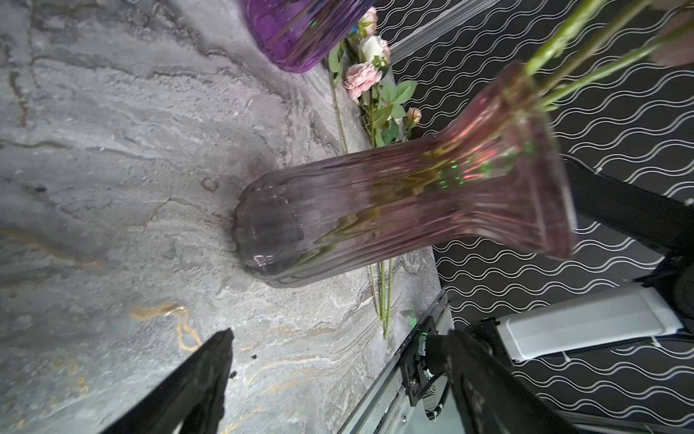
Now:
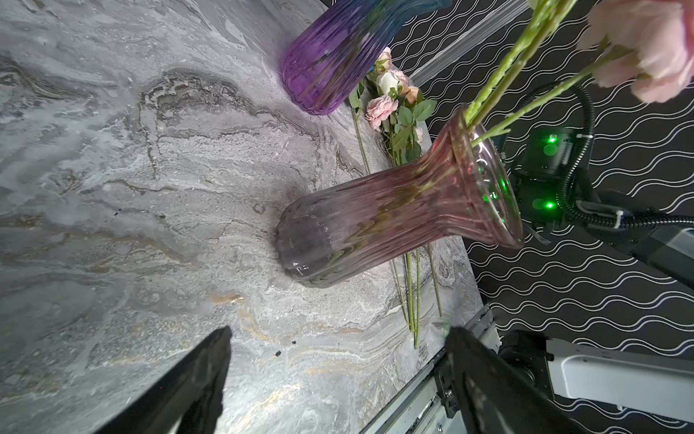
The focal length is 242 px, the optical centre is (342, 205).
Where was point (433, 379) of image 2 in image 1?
[399, 369]
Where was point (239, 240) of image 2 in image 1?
[179, 227]
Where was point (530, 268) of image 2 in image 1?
[486, 255]
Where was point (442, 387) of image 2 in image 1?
[407, 377]
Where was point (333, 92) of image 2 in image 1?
[310, 44]
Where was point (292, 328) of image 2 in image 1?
[252, 339]
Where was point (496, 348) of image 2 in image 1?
[449, 329]
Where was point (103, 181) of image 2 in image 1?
out of view
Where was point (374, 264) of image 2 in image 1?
[364, 264]
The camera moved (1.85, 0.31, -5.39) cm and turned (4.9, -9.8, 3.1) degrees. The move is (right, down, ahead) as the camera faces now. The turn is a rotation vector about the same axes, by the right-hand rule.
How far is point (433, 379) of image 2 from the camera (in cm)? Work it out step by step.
Match in image 1: (399, 369)
Lens distortion: small, but non-square pixels can throw off triangulation
Depth ~ 39.2 cm
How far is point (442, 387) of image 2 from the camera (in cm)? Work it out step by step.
Match in image 1: (407, 377)
Lens distortion: small, but non-square pixels can throw off triangulation
Depth ~ 38.8 cm
